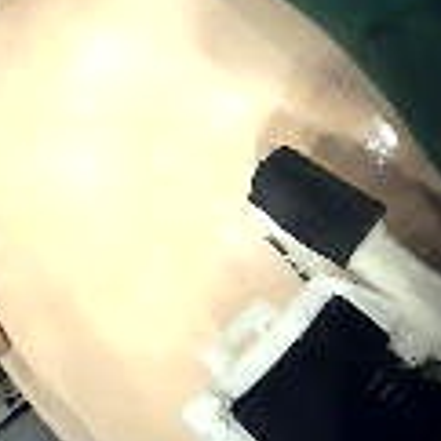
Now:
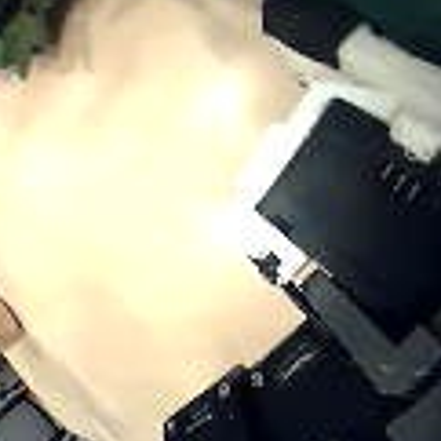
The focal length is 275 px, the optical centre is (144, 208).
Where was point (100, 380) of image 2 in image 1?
[88, 409]
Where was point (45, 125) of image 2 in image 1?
[2, 107]
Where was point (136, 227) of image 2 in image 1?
[106, 238]
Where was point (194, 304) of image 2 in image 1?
[187, 347]
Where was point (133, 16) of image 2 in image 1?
out of view
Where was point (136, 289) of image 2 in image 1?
[113, 319]
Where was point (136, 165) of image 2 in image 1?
[100, 150]
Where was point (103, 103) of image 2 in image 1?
[57, 67]
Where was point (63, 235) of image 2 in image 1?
[31, 244]
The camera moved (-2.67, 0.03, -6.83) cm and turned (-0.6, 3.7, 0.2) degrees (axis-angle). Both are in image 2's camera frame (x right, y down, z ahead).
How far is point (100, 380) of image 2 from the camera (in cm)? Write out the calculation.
Match in image 1: (88, 409)
Lens distortion: too large to triangulate
Depth: about 38.4 cm
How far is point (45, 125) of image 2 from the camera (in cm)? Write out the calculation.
Match in image 1: (2, 107)
Lens distortion: too large to triangulate
Depth: about 25.3 cm
